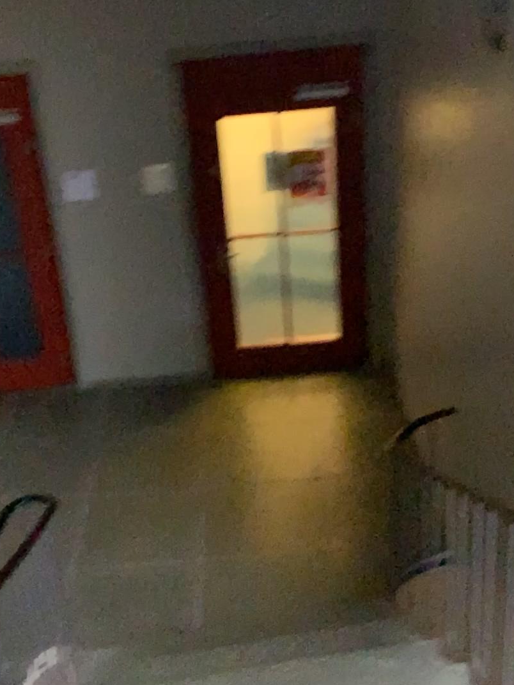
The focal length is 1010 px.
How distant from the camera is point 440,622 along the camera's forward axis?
4577 millimetres

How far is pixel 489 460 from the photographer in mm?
4466

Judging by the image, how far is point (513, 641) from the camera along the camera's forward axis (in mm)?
4003

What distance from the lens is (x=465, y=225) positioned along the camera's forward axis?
15.9ft

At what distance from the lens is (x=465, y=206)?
481 centimetres

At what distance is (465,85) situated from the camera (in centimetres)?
447

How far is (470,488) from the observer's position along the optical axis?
436 centimetres

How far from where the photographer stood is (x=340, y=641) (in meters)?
4.76
